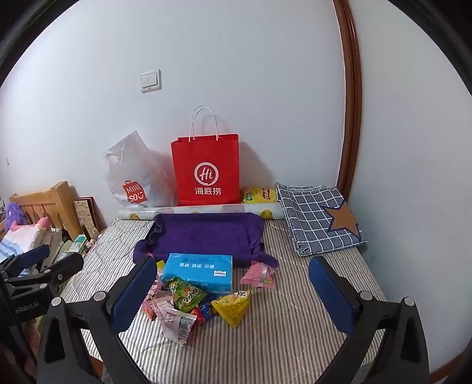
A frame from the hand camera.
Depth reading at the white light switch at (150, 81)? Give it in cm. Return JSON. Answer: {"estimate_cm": 53.0}
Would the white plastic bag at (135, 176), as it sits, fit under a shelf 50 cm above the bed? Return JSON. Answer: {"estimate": true}
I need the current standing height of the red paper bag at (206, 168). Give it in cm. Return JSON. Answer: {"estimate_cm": 27.5}
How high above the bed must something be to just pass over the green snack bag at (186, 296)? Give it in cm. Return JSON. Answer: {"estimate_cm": 8.6}
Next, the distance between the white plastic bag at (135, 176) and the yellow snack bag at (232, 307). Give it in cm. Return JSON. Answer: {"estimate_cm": 52.1}
